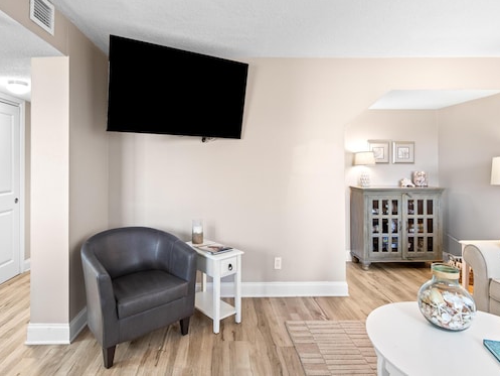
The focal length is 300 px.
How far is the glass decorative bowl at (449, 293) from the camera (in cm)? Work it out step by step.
Edges: (446, 263), (446, 330)
Physical size ~ 31.9 cm
Size in pixels = 330 - 263 = 67 px
Depth = focal length * physical size / size in pixels = 300 * 31.9 / 67 = 142.8 cm
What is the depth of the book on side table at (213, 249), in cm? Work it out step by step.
Edges: (193, 245), (232, 249)
Physical size ~ 32.9 cm
Size in pixels = sqrt((232 - 193)**2 + (249 - 245)**2) = 39 px
Depth = focal length * physical size / size in pixels = 300 * 32.9 / 39 = 253.1 cm
